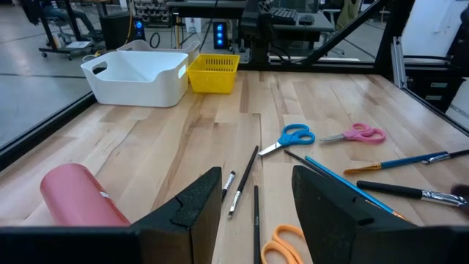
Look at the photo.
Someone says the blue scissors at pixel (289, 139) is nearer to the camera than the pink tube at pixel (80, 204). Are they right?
no
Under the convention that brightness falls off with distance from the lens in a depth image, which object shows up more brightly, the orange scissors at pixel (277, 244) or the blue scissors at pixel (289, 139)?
the orange scissors
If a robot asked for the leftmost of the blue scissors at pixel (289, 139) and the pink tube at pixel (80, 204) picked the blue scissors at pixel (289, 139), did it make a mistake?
yes
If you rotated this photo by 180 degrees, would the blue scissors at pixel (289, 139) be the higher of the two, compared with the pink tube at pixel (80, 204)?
no
